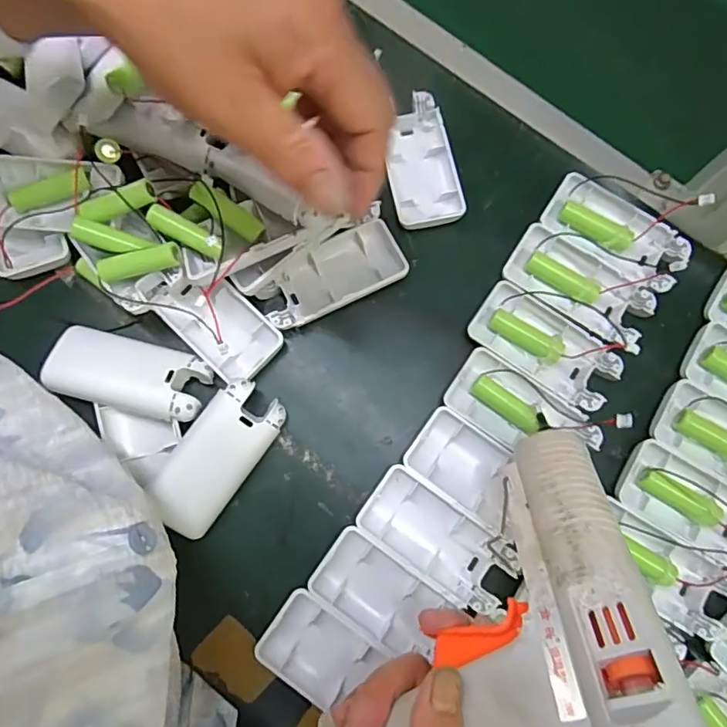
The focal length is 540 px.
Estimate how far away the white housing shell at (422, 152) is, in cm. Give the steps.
Edges: (413, 91), (446, 223)
Physical span ≈ 9.4 cm
Span in pixels = √((446 − 413)² + (223 − 91)²) = 136 px
Depth = focal length × physical span ÷ span in pixels = 540 × 9.4 ÷ 136 = 37.3 cm
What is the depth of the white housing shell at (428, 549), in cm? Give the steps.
Edges: (363, 506), (502, 613)
Physical span ≈ 10.5 cm
Span in pixels = √((502 − 363)² + (613 − 506)²) = 175 px
Depth = focal length × physical span ÷ span in pixels = 540 × 10.5 ÷ 175 = 32.4 cm
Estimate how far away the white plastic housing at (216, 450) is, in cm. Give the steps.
Edges: (274, 399), (176, 533)
Physical span ≈ 9.9 cm
Span in pixels = √((274 − 176)² + (533 − 399)²) = 166 px
Depth = focal length × physical span ÷ span in pixels = 540 × 9.9 ÷ 166 = 32.2 cm
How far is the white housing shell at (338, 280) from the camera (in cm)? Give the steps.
Edges: (267, 316), (403, 253)
Physical span ≈ 9.8 cm
Span in pixels = √((403 − 267)² + (316 − 253)²) = 150 px
Depth = focal length × physical span ÷ span in pixels = 540 × 9.8 ÷ 150 = 35.3 cm
